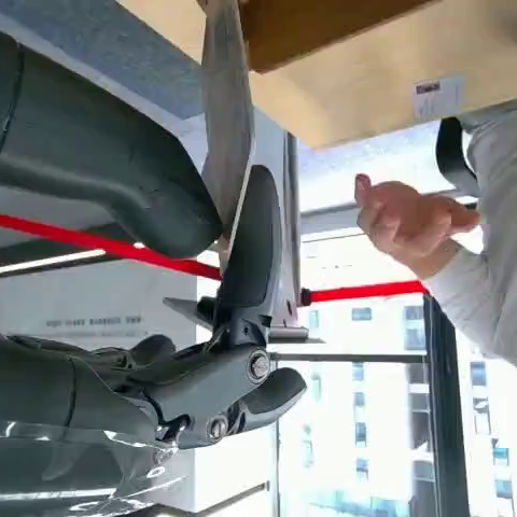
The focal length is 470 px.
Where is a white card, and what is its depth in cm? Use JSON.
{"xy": [436, 94], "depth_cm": 54.3}
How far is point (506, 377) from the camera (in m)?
3.088
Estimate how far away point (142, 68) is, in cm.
178.7
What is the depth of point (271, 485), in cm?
369.9
